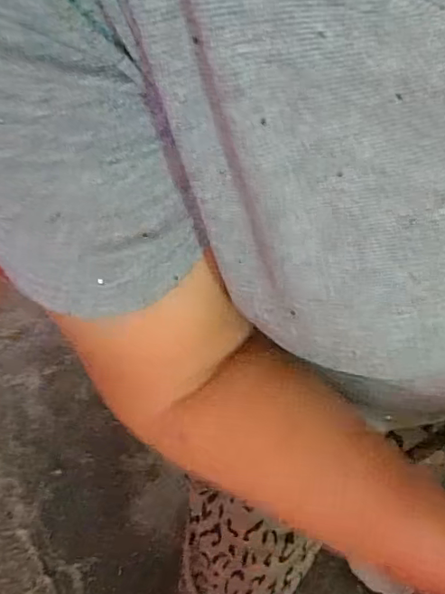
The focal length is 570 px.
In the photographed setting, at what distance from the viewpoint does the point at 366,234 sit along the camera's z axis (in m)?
0.177

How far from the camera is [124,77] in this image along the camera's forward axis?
0.165 metres

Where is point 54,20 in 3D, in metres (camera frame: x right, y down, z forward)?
(-0.039, -0.065, 0.151)

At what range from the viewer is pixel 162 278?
0.220m

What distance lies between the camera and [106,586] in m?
1.000

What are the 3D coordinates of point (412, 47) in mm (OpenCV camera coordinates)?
(53, -67, 160)

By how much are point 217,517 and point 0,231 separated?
0.377m

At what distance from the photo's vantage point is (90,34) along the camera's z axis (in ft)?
0.505

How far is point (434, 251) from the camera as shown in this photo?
0.583 feet

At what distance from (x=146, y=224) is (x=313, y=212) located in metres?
0.059

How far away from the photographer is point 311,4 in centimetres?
14.9

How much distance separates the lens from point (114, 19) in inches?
5.99

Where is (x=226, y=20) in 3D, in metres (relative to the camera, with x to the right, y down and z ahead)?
(0.002, -0.065, 0.146)

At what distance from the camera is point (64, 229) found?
19.5 cm

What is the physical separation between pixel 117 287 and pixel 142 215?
0.105 feet

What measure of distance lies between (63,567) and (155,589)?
17.2 cm

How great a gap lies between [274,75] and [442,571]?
0.234 metres

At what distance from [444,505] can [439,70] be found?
20.0cm

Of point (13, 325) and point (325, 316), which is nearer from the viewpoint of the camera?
point (325, 316)
